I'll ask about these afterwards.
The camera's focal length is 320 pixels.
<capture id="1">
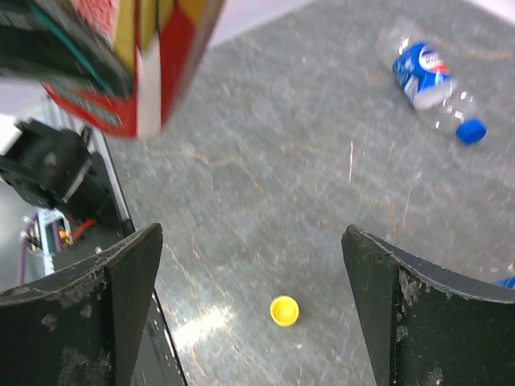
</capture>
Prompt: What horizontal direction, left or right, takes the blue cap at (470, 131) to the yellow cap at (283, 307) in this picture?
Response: left

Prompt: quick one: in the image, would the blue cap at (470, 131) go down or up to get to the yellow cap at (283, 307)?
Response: down

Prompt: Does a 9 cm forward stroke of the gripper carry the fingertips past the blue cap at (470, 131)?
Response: no

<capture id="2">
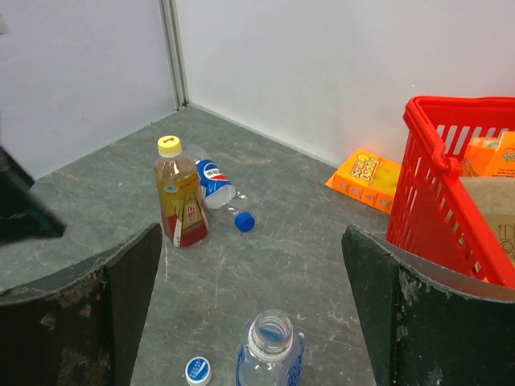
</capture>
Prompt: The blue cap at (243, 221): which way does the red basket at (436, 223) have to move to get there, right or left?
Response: left

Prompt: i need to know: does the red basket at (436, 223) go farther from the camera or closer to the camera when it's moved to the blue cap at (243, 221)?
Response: farther

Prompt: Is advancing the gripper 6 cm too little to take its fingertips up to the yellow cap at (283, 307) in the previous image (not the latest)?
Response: no

